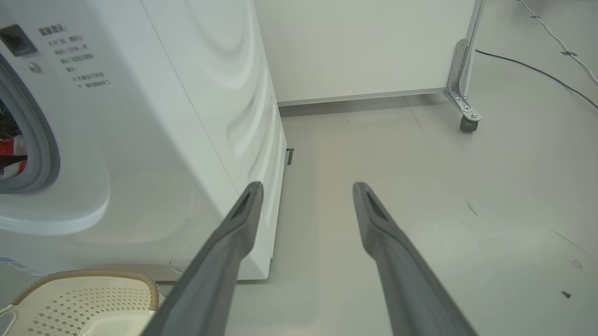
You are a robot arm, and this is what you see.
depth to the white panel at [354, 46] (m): 0.743
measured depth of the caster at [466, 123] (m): 0.717
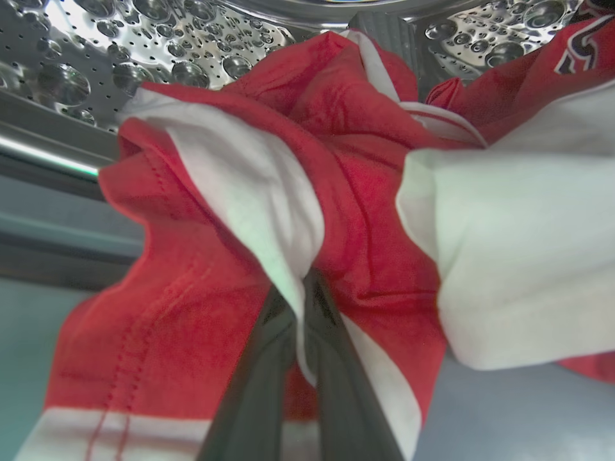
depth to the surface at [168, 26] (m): 0.236
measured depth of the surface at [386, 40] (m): 0.240
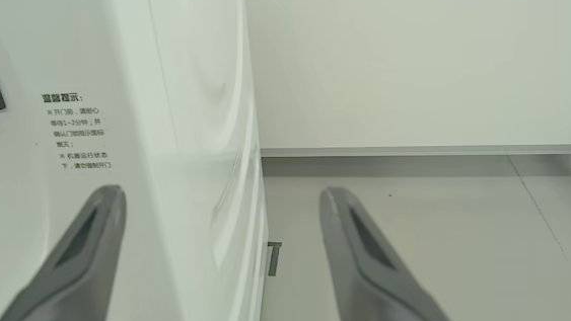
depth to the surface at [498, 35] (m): 0.906
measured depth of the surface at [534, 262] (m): 0.846
